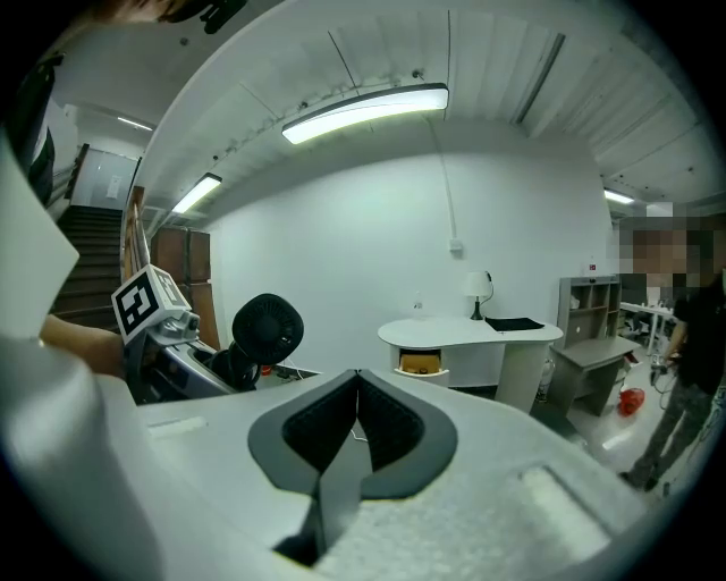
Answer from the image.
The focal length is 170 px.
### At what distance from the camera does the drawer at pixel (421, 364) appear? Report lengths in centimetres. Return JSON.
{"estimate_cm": 97}

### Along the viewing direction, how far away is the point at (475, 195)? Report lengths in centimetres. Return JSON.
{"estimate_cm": 116}

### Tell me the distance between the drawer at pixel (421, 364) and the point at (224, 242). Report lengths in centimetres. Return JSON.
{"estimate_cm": 293}

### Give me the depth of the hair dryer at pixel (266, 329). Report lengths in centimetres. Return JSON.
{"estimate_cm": 15}

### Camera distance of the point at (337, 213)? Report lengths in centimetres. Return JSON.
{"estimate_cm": 154}

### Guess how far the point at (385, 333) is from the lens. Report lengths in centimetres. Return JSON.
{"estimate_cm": 109}

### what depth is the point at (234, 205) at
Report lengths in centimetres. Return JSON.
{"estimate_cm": 202}

